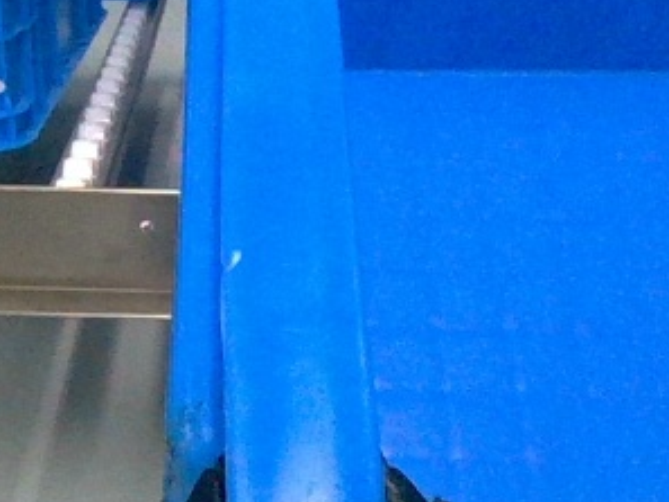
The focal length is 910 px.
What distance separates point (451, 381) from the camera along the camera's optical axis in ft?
0.873

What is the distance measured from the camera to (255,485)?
83 mm

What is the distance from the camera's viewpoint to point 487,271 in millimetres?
287

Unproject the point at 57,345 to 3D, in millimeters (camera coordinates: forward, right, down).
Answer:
(1188, -373, 128)

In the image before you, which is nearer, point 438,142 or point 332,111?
point 332,111

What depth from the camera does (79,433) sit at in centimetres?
108.1

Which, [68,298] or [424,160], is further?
[68,298]

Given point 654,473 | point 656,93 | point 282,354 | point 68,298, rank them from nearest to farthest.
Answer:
point 282,354 < point 654,473 < point 656,93 < point 68,298

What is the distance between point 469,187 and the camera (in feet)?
1.000

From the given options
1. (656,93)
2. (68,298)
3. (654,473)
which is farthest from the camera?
(68,298)

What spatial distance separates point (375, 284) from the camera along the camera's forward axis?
0.285m

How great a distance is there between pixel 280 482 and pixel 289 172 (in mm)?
36

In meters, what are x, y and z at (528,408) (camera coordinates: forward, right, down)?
(0.261, 0.053, 0.045)

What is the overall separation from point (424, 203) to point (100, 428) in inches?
34.66

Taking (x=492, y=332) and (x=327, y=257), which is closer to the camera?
(x=327, y=257)

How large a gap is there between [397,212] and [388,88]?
54 mm

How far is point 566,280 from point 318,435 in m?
0.211

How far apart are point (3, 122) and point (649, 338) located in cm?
51.4

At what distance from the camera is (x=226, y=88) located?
11.1cm

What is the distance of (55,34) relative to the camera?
2.418 feet

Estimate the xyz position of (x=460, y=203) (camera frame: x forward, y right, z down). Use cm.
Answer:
(30.2, 4.0, -1.5)

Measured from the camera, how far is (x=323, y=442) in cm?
8.6
